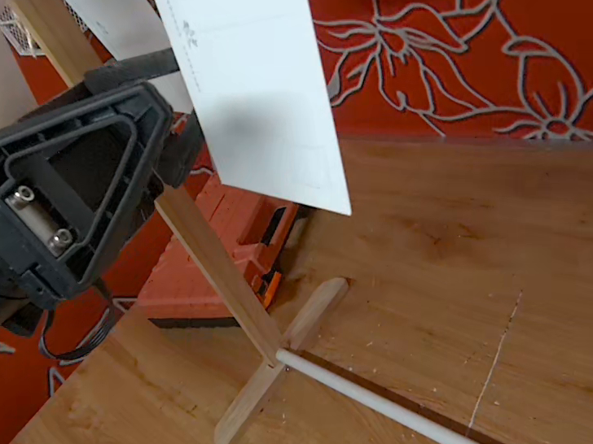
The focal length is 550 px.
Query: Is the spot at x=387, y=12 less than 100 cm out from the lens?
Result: Yes.
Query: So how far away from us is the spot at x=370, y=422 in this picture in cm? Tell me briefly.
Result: Its depth is about 49.6 cm.
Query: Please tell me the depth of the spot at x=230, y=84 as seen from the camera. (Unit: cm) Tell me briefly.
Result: Looks like 22.2 cm.
